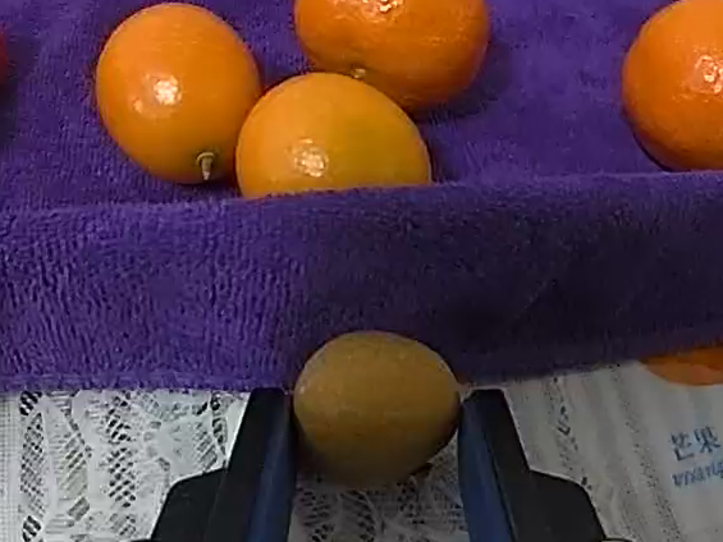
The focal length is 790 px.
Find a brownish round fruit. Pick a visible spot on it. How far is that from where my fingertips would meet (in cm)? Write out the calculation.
Where the fingertips would meet: at (373, 420), depth ≈ 13.1 cm
Brownish round fruit: at (375, 398), depth ≈ 11.1 cm
Forward = object depth − fingertip depth = 11.1 − 13.1 = -2.0 cm
Right of the fingertips ≈ 0.0 cm
Down from the fingertips ≈ -0.8 cm
Total distance = √(forward² + right² + down²) = √((-2.0)² + 0.0² + (-0.8)²) = 2.2 cm
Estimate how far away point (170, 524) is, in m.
0.085
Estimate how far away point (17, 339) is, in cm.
11.0
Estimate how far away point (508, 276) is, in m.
0.125
